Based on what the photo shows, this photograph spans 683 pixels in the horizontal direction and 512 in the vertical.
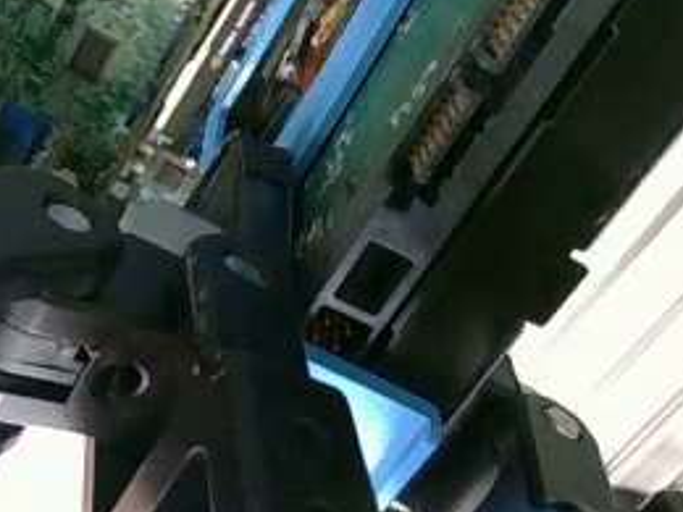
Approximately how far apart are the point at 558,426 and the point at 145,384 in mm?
50

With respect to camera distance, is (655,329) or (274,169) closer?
(274,169)

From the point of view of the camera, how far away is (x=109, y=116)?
459mm

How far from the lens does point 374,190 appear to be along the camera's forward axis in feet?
0.404

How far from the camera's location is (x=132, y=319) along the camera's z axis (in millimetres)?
112

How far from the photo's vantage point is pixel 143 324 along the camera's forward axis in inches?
4.41

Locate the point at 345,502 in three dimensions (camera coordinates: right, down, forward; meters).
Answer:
(0.000, 0.020, 0.083)

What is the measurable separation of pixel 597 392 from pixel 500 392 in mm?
445

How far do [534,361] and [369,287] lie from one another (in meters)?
0.433

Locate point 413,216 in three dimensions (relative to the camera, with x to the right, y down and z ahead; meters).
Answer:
(0.008, -0.004, 0.122)

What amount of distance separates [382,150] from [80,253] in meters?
0.040

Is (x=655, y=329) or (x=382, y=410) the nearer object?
(x=382, y=410)

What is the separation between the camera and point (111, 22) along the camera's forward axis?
0.439 metres

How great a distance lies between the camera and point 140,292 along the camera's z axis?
0.376ft

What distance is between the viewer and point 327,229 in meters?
0.131

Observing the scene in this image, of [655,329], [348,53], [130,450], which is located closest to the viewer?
[130,450]

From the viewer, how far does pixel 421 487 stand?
0.130 metres

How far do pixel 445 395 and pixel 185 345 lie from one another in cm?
3.7

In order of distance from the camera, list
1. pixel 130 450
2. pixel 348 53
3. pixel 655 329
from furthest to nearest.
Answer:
1. pixel 655 329
2. pixel 348 53
3. pixel 130 450

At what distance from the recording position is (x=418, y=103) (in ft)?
0.400

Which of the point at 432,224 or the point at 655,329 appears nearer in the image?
the point at 432,224

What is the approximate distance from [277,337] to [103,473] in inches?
0.91

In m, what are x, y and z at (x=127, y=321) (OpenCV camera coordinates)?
(-0.022, 0.007, 0.107)
